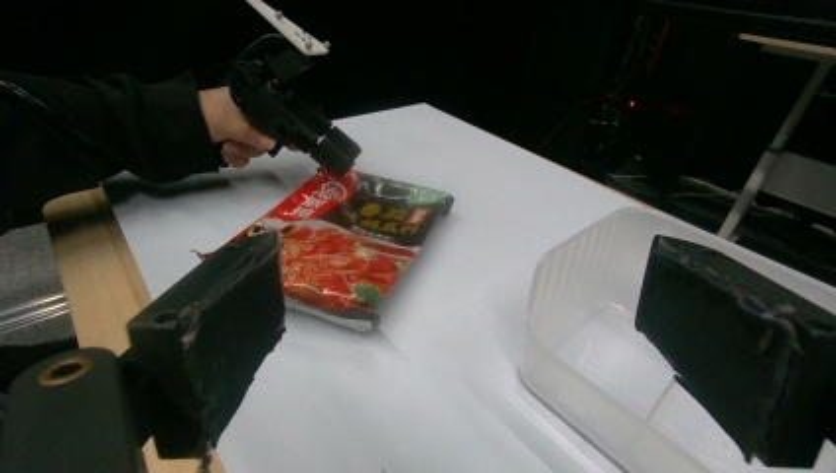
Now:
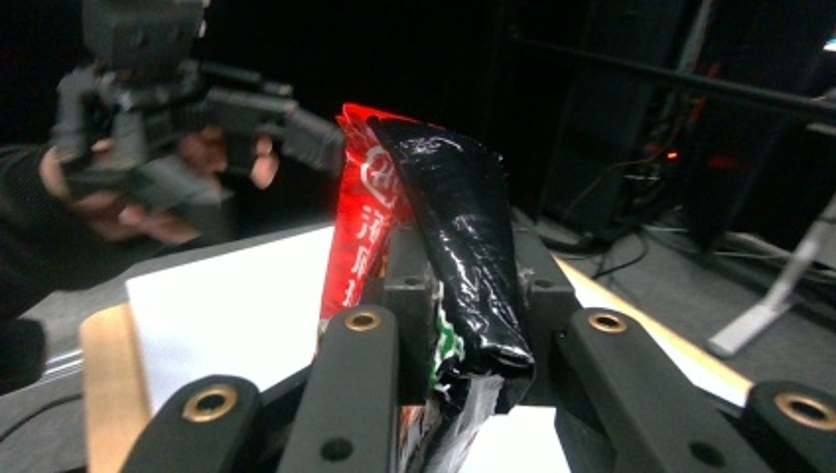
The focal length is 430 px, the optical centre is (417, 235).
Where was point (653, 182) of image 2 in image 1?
[615, 128]
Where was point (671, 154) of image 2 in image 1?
[630, 102]
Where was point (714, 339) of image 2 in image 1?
hidden
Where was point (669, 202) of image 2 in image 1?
[629, 150]
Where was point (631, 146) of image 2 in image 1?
[595, 87]
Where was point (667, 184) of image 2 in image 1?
[627, 131]
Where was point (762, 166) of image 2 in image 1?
[715, 102]
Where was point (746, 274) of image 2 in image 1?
[700, 214]
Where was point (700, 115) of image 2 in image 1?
[658, 62]
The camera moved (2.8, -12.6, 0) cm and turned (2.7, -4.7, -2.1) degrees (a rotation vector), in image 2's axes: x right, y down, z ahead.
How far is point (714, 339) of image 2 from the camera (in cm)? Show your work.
Same point in image 1: hidden, so can't triangulate
Depth: about 140.3 cm
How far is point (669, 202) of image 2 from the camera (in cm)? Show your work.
Same point in image 1: (629, 150)
Lens distortion: small
Without the rotation = (629, 150) rotated by (-2.7, 4.7, 2.1) degrees = (676, 176)
Disparity in y = 176 - 202 = -26 px
Pixels from centre = 176 - 235 = -59 px
Depth = (focal length * move down - pixels from centre * move ahead) / disparity = (430 * (-12.6) - (-59) * 0) / (-26) = (-5418 - 0) / (-26) = -5418 / (-26) = 208.4 cm
